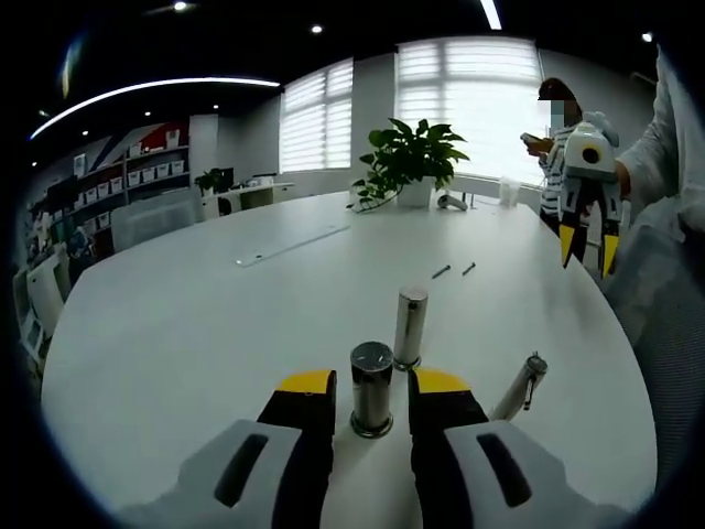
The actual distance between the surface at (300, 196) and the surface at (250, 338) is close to 3.93 metres.
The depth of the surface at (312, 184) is 3.53 metres.
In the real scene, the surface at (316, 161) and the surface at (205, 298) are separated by 3.66 metres, point to point.
